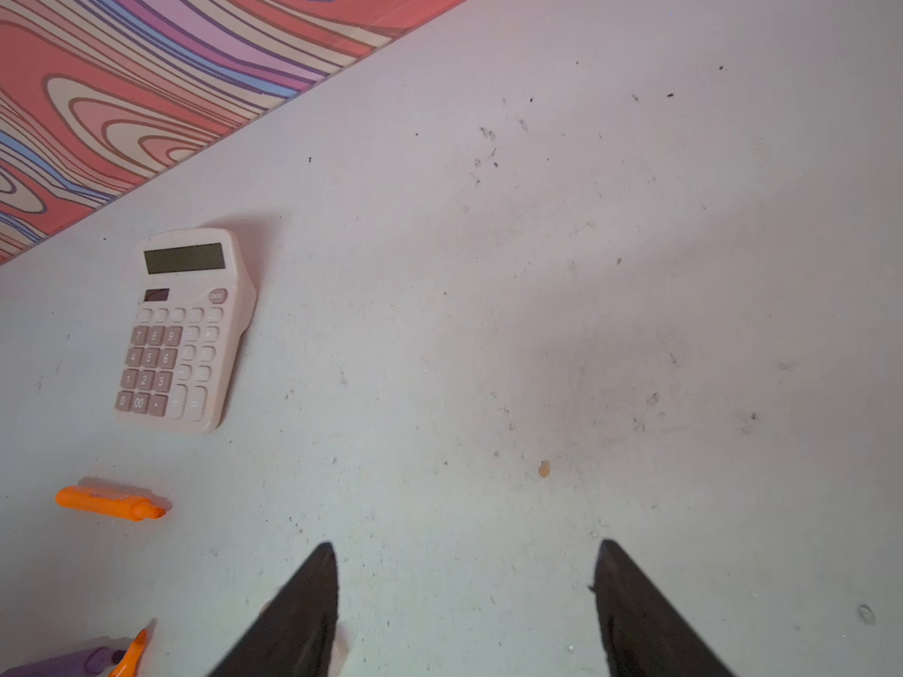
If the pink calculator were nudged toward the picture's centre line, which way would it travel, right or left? Right.
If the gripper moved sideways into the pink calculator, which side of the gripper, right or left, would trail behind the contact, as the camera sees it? Right.
